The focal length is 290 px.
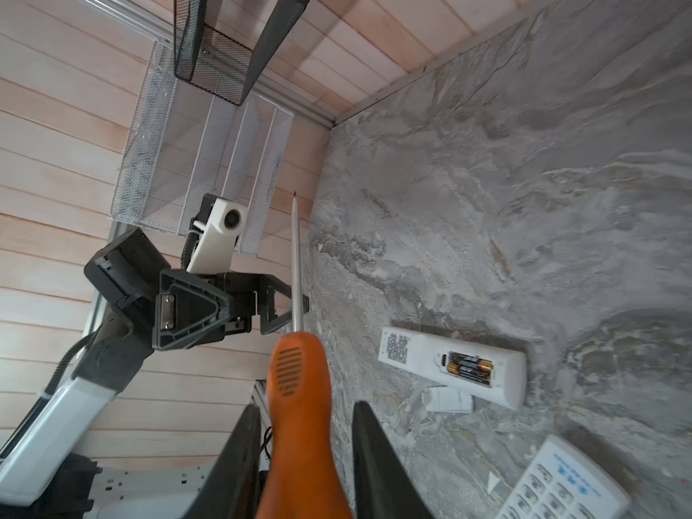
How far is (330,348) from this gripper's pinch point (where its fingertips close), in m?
0.48

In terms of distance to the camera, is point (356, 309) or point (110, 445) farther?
point (110, 445)

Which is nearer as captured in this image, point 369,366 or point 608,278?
point 608,278

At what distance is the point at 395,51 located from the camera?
1.792 ft

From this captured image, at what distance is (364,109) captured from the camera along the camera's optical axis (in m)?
0.65

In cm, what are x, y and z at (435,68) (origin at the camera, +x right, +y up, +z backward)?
(14.1, 29.3, -49.7)

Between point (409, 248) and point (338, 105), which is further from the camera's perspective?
point (338, 105)

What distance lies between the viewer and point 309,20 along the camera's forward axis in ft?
1.69

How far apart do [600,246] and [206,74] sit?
0.64 m

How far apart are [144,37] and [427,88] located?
0.61 meters

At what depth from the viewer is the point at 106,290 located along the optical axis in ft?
0.92

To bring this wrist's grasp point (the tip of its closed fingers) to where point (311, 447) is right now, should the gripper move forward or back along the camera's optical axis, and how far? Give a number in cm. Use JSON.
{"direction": "back", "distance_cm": 1.9}

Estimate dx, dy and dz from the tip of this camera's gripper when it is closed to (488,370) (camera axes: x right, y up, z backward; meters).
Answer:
(0.151, -0.052, -0.215)

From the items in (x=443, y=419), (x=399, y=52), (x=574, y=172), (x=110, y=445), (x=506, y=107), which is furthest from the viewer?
(x=110, y=445)

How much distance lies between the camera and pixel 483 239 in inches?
14.33

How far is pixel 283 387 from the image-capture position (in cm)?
8.5

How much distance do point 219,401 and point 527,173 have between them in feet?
2.74

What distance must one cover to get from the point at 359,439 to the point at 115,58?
0.82 metres

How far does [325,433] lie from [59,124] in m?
0.79

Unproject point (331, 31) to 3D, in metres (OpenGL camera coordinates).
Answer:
(-0.029, 0.392, -0.528)

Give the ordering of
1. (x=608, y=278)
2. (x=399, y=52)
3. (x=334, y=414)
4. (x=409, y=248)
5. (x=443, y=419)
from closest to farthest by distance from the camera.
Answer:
(x=608, y=278) → (x=443, y=419) → (x=409, y=248) → (x=334, y=414) → (x=399, y=52)

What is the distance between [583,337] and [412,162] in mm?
311

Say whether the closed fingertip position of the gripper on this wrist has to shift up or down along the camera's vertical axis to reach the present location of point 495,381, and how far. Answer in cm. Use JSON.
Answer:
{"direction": "down", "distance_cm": 5.8}

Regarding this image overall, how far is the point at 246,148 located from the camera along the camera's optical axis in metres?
0.64

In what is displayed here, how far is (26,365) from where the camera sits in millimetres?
530

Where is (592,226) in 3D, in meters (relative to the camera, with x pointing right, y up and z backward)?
(0.210, 0.027, -0.288)

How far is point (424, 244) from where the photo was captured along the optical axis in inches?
17.08
